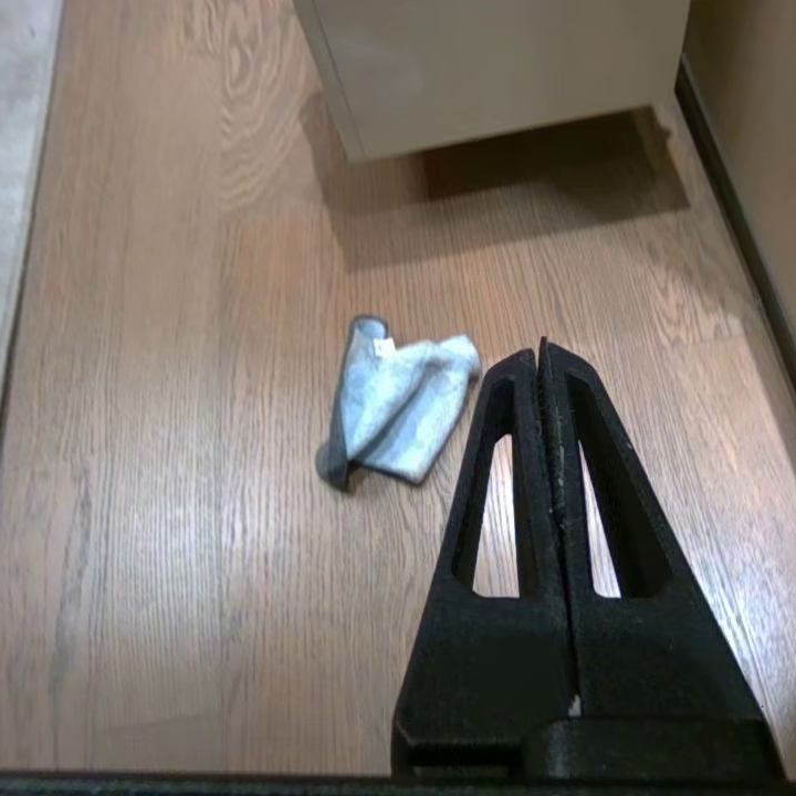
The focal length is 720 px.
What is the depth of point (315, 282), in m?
0.874
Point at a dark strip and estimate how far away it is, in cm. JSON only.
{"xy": [692, 106], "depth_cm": 89.6}
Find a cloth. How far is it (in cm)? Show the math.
Position in the image: (402, 388)
Endpoints: (336, 394), (453, 426)
Apparent size = sqrt((453 - 336)**2 + (426 - 394)**2) = 121 px
Physical size ~ 12.6 cm
Depth = focal length * physical size / apparent size = 720 * 12.6 / 121 = 75.0 cm
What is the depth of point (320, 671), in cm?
67.6
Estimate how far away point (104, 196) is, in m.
0.970
